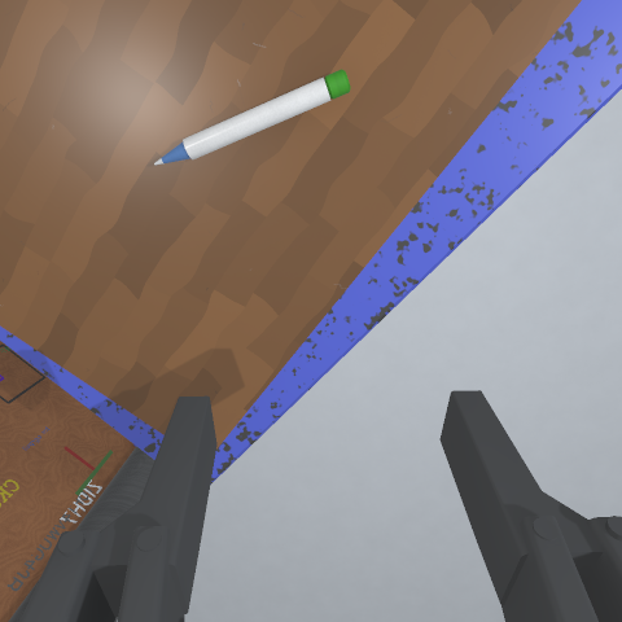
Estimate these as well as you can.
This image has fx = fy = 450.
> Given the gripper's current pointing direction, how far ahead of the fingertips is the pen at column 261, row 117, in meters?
0.104 meters
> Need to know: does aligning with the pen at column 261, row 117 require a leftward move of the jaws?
Yes
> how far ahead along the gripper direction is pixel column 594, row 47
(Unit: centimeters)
10.7 centimeters
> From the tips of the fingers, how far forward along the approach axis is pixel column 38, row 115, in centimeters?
12.3 centimeters
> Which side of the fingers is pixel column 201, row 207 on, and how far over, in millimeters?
Left 51 millimeters
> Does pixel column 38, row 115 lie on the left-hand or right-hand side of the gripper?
Left
